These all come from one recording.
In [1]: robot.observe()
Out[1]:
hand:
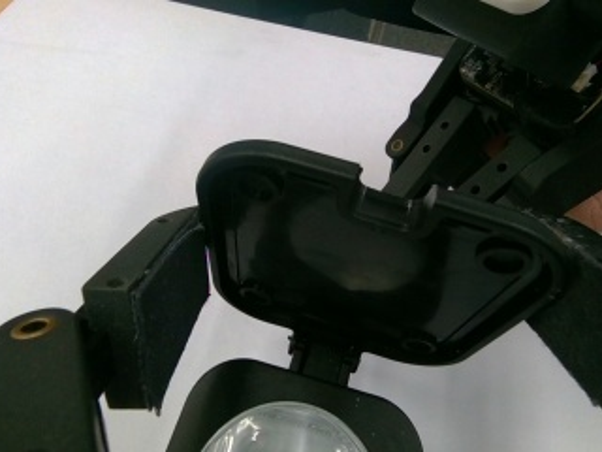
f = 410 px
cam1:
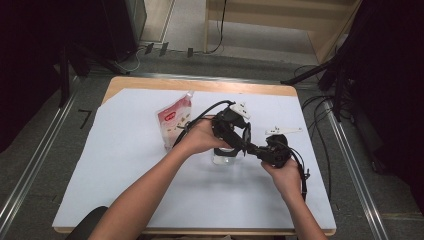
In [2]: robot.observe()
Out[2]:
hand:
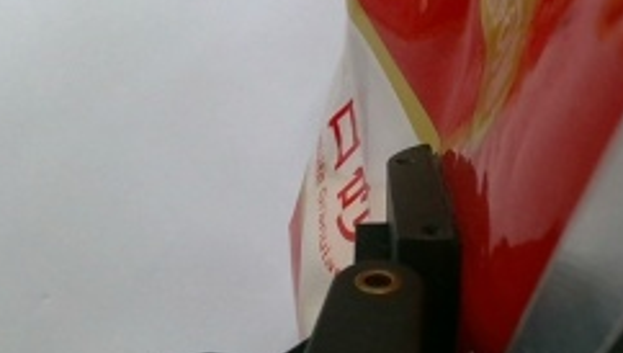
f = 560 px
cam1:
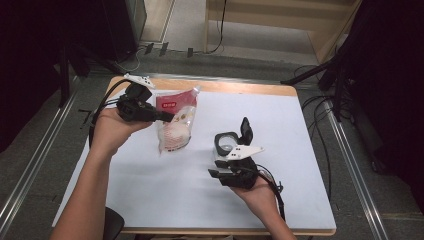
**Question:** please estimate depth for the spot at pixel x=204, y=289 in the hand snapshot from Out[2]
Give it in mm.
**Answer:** 281 mm.

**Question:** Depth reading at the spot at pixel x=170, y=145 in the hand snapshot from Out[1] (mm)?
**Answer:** 270 mm.

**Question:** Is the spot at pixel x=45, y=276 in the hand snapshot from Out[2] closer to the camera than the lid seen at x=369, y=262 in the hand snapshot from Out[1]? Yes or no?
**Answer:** No.

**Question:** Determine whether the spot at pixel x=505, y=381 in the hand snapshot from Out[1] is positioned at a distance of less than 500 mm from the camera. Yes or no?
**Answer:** Yes.

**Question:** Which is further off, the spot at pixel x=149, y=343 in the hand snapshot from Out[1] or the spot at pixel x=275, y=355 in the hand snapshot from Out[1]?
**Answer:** The spot at pixel x=275, y=355 in the hand snapshot from Out[1].

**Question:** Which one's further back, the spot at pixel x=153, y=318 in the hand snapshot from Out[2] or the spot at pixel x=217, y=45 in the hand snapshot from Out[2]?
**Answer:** The spot at pixel x=217, y=45 in the hand snapshot from Out[2].

